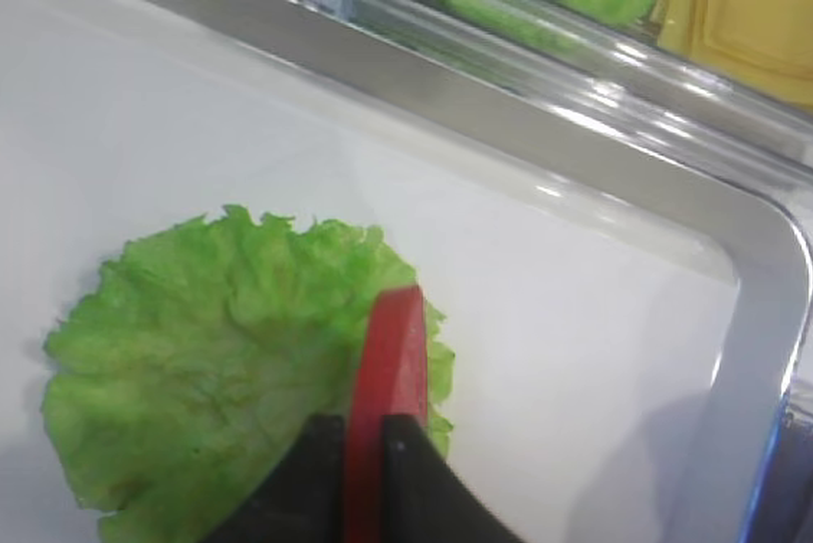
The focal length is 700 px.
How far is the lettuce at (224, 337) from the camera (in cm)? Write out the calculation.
Actual size ≈ 10.8 cm
Opposite edges: (66, 476), (351, 227)
Size in the image = √((351 − 66)² + (476 − 227)²) = 378 px
Distance = focal length × actual size / size in the image = 700 × 10.8 / 378 = 20.0 cm
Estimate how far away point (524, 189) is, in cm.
24.4
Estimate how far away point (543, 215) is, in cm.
24.4
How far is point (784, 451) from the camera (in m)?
0.224
